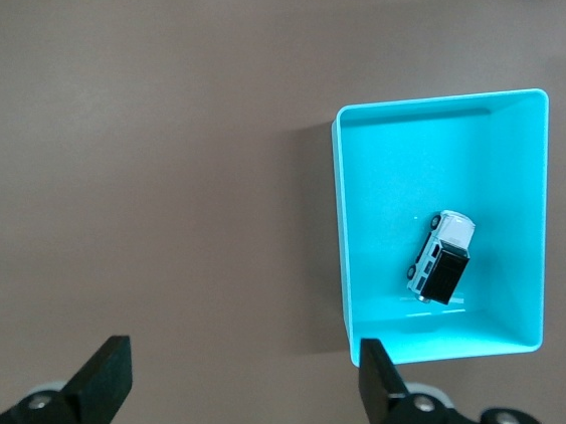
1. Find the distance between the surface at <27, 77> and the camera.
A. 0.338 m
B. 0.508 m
B
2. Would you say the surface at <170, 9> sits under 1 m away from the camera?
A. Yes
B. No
A
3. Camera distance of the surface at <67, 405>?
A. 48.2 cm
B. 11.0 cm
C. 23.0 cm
B
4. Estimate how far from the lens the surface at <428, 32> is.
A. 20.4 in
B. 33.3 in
A
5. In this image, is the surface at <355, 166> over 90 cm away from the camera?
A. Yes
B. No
B
